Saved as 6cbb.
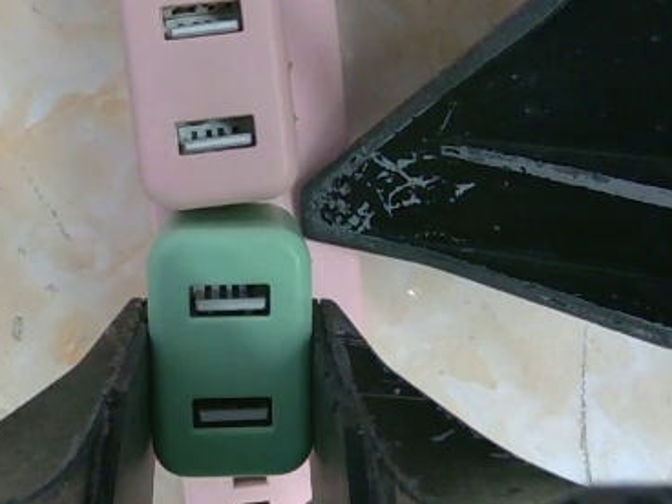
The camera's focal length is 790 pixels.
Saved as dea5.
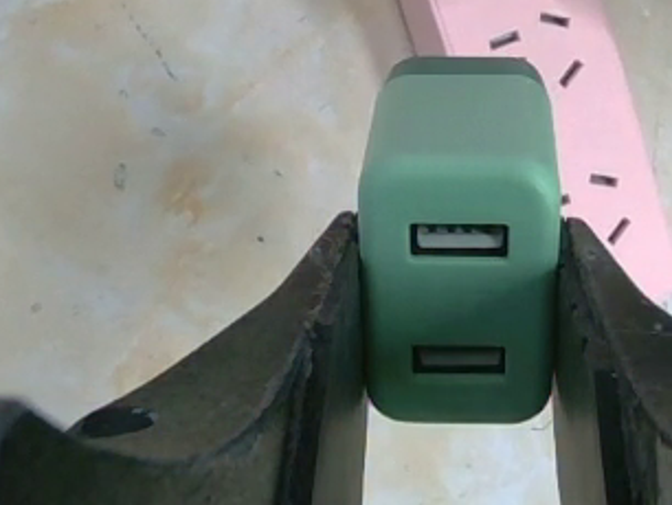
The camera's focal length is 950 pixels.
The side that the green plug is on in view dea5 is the right.
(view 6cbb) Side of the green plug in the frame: left.
